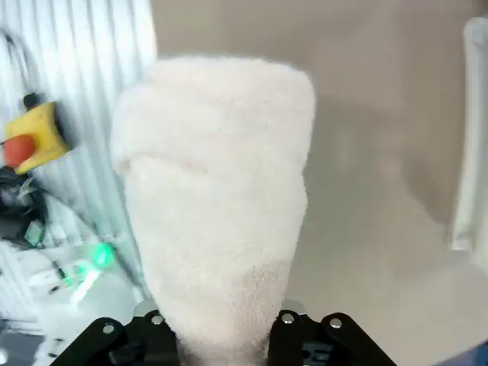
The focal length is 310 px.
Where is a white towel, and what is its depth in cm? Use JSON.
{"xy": [211, 134], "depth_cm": 9.2}
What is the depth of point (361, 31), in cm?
22.5
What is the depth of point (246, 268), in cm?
9.6
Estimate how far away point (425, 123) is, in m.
0.255
